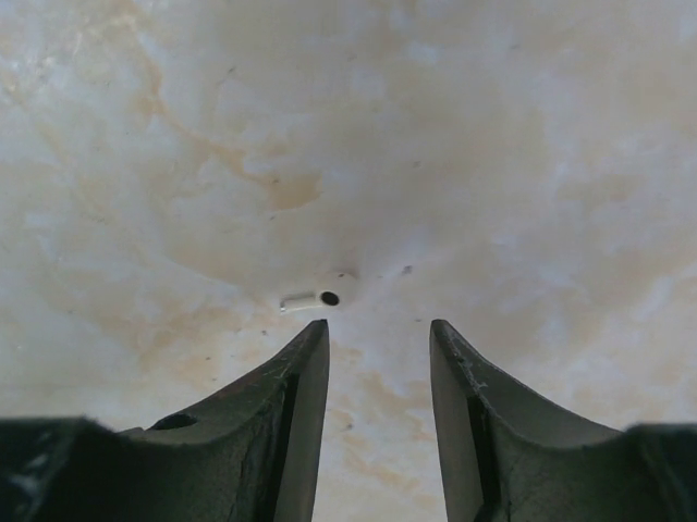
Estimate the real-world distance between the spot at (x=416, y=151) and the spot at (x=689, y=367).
I'd say 0.212 m.
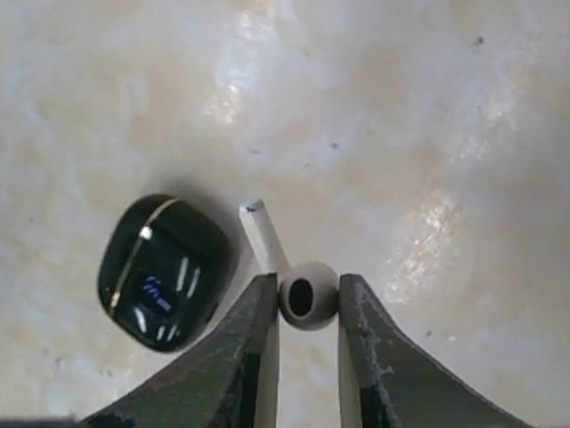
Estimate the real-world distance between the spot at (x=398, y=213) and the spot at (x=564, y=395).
I'd say 0.073 m.
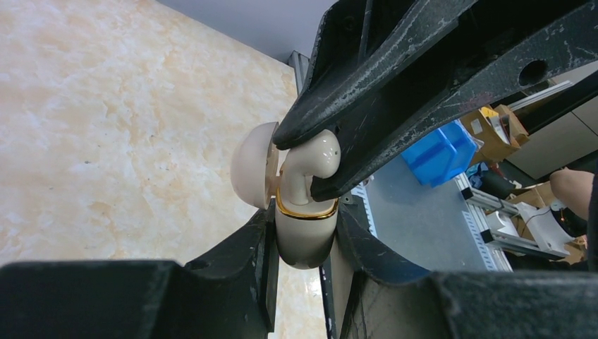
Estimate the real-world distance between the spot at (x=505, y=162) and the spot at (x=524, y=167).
I'd say 0.309 m.
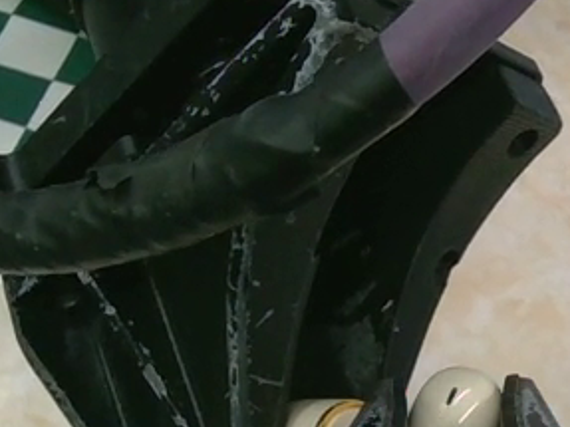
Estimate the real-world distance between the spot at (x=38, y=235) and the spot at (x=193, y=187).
I'd say 0.023 m.
